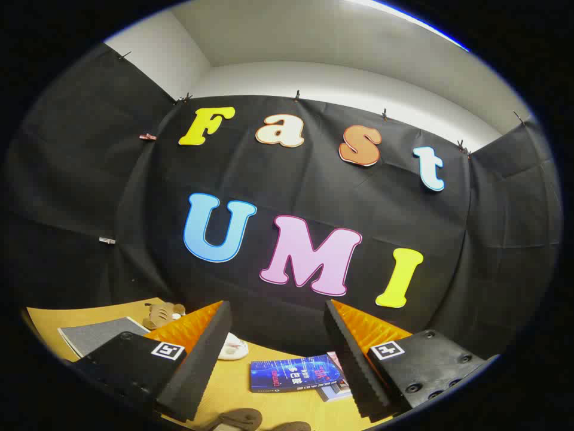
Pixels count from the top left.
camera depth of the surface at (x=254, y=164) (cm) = 86.3
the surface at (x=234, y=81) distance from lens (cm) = 111.0
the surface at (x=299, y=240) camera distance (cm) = 76.8
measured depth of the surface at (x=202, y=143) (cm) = 94.2
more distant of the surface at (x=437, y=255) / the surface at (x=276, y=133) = surface at (x=276, y=133)
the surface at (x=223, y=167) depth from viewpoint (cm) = 88.5
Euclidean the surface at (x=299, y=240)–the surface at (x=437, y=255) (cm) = 65.6
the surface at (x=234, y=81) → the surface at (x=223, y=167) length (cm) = 94.4
